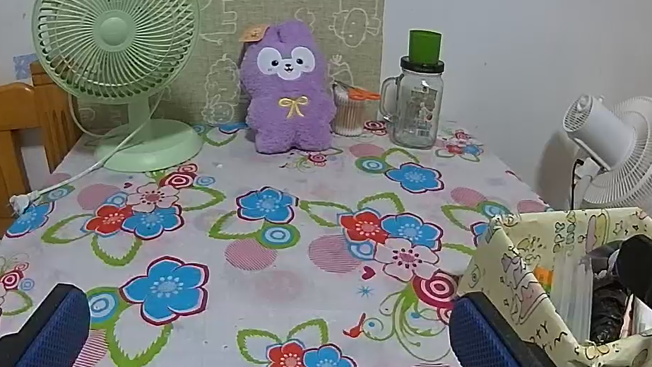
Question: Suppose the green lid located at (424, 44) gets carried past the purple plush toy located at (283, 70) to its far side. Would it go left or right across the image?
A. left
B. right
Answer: A. left

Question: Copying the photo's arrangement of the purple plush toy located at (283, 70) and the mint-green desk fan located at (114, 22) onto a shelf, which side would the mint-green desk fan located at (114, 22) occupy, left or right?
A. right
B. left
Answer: B. left

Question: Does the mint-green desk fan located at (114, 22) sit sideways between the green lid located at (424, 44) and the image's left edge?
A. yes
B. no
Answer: A. yes

